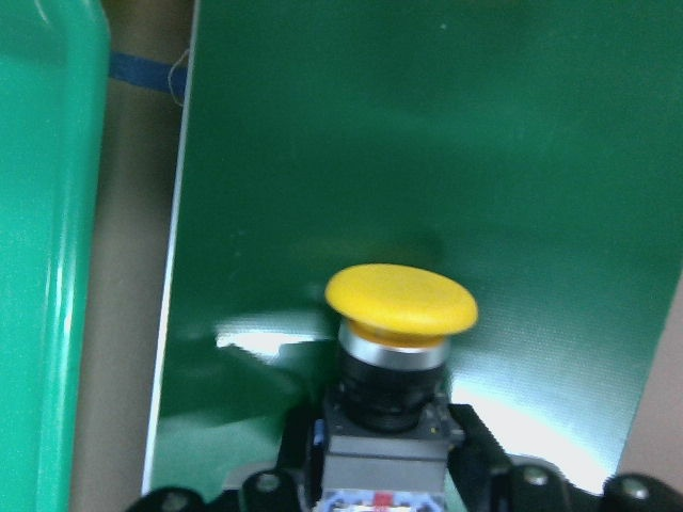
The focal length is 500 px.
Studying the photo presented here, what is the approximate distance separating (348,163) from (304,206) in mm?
16

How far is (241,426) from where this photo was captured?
14.3 centimetres

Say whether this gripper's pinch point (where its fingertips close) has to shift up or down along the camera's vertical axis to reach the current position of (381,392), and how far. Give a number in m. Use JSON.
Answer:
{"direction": "up", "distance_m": 0.023}

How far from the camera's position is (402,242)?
13.7cm

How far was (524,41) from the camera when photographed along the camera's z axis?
0.427 feet

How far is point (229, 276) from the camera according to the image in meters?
0.13

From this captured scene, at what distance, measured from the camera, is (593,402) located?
15.5 cm

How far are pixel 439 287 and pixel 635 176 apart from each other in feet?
0.22

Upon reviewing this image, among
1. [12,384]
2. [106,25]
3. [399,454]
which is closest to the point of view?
[399,454]

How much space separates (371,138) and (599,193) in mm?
68

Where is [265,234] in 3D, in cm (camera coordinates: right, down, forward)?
(-2.1, -0.6, 13.2)

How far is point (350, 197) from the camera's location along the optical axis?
0.436 feet

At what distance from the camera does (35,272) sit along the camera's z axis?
0.614 ft

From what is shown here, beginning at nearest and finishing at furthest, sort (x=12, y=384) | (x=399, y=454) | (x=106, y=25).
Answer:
1. (x=399, y=454)
2. (x=106, y=25)
3. (x=12, y=384)

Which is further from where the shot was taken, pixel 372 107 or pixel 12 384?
pixel 12 384

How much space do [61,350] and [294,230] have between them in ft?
0.33

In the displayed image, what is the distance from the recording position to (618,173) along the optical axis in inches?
5.54

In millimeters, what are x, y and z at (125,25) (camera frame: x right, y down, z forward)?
(-78, -82, 176)

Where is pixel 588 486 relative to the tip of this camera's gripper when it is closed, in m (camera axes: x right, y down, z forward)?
(0.068, 0.018, 0.001)

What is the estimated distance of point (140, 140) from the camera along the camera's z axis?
0.606ft

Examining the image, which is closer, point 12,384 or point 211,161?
point 211,161

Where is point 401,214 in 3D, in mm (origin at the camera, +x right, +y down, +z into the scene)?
(16, -11, 136)

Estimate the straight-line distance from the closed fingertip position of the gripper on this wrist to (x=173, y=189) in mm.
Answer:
117

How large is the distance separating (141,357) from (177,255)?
9.2 cm

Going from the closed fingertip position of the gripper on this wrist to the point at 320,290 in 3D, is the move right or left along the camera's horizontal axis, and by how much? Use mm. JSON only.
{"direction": "left", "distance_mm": 18}

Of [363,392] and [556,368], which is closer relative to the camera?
[363,392]

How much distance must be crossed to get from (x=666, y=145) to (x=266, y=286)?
12.0 cm
